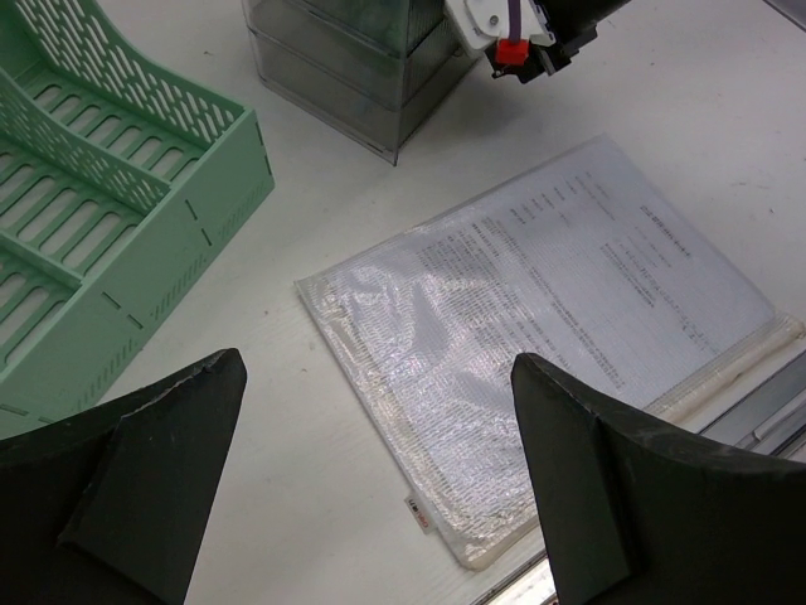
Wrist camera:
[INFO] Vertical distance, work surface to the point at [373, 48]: 4 inches
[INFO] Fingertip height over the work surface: 8 inches
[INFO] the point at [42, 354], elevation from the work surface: 3 inches
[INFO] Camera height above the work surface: 14 inches
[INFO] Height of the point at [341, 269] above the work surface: 0 inches
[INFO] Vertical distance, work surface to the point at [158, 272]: 2 inches
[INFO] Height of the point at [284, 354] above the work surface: 0 inches
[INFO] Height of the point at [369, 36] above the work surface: 5 inches
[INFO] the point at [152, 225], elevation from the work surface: 3 inches
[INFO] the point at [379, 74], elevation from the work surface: 4 inches
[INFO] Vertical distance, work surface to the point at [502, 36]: 6 inches
